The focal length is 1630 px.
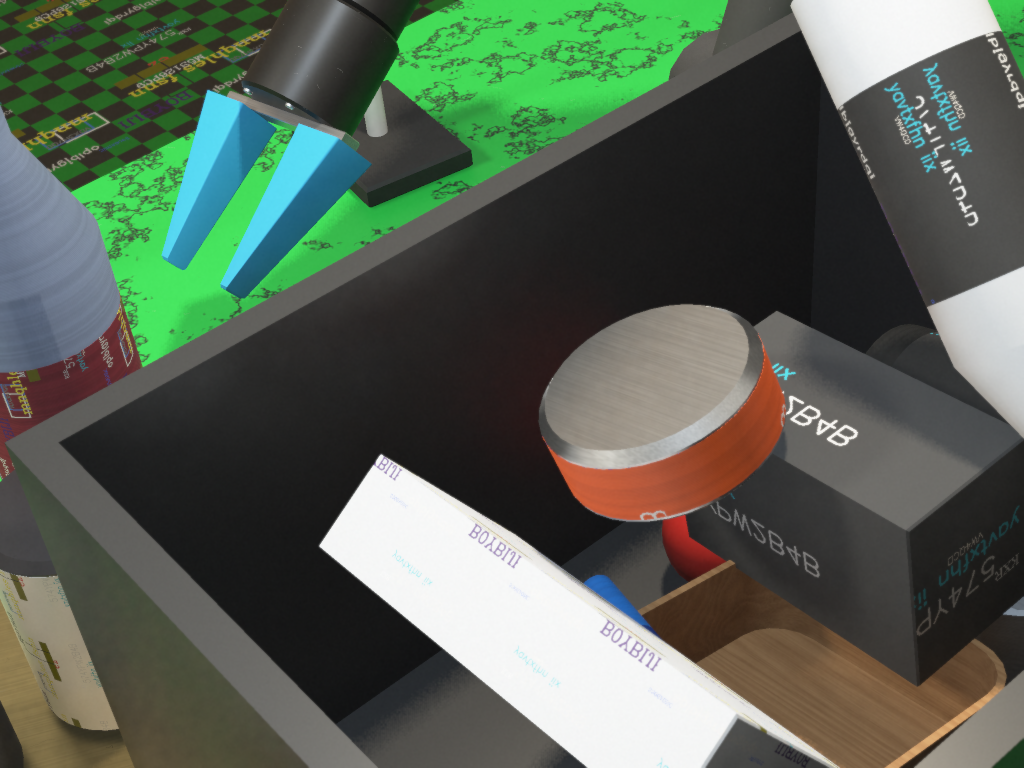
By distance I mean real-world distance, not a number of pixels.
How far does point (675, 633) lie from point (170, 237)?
351mm

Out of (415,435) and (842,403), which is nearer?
(842,403)

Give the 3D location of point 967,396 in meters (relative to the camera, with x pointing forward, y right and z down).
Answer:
(0.622, 0.174, 0.005)

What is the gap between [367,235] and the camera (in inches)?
39.05

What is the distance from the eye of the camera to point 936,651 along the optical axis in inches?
23.15

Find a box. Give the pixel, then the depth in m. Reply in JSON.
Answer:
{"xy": [877, 506], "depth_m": 0.555}

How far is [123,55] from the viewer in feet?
9.123

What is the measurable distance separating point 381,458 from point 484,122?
55.0 centimetres

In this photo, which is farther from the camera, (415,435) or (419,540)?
(415,435)

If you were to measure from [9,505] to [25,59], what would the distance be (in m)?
2.295

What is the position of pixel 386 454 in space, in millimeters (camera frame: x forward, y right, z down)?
(649, -50, 28)

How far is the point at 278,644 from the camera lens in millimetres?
661

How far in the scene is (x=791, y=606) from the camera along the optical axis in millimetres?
678

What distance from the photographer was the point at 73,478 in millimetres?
524

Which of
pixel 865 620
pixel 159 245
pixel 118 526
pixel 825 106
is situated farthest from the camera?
pixel 159 245

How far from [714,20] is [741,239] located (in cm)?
45.5

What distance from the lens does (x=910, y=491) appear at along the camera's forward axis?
1.829 ft

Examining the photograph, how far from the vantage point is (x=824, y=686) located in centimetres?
65.2
